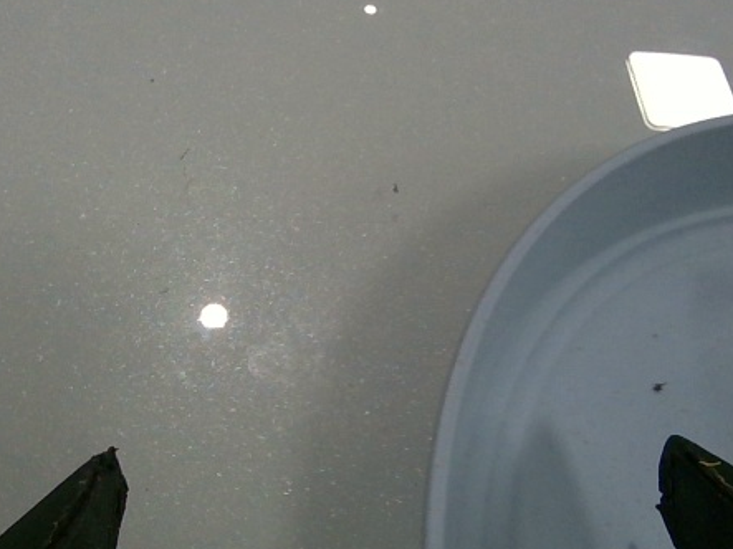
<question>I'm checking: the plate at x=578, y=397 further than 10 cm from the camera? True or false?</question>
<answer>true</answer>
<question>What depth does the camera see the bare tabletop at x=116, y=147 at?</question>
<answer>16.4 cm</answer>
<question>the surface at x=713, y=356 vs the surface at x=460, y=85, which is further away</question>
<answer>the surface at x=460, y=85</answer>
<question>Estimate depth: the surface at x=388, y=361.</question>
<answer>14.3 cm</answer>
<question>The surface at x=378, y=169 — depth?</question>
<answer>17.1 cm</answer>
<question>Guess how far the surface at x=101, y=351 is from the lens.</question>
<answer>13.6 cm</answer>
